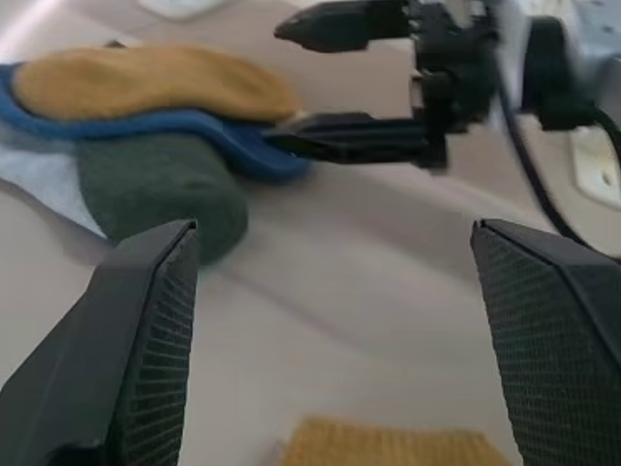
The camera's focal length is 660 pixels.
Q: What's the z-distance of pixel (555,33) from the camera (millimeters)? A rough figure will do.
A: The distance between the lens and pixel (555,33) is 304 mm.
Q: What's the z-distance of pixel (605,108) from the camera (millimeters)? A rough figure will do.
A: The distance between the lens and pixel (605,108) is 313 mm.
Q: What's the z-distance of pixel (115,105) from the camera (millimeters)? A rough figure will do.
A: The distance between the lens and pixel (115,105) is 299 mm.
